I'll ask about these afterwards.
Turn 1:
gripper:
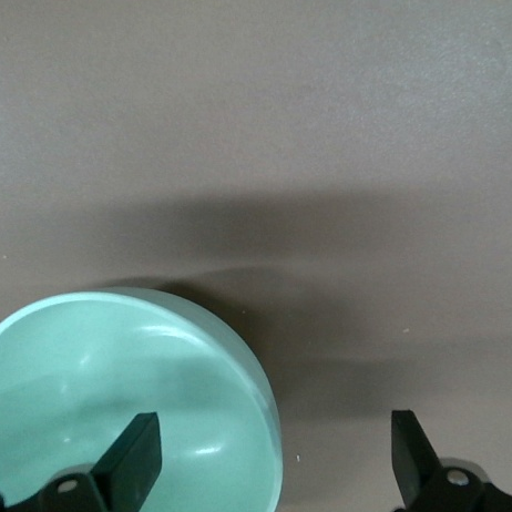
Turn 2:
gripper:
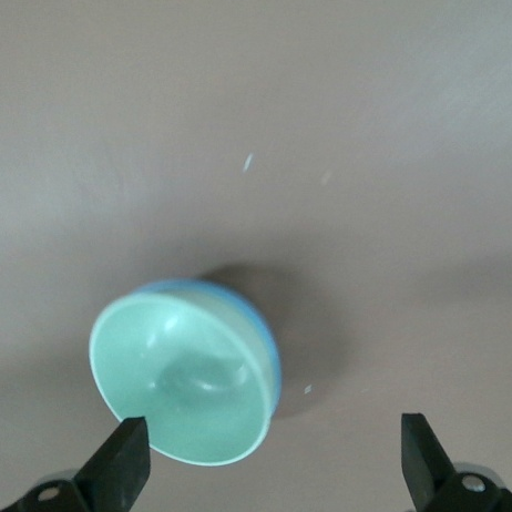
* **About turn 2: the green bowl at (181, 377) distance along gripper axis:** 17.0 cm
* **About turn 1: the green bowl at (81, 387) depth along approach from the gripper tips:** 5.3 cm
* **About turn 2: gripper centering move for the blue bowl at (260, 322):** left by 1.9 cm, up by 0.2 cm
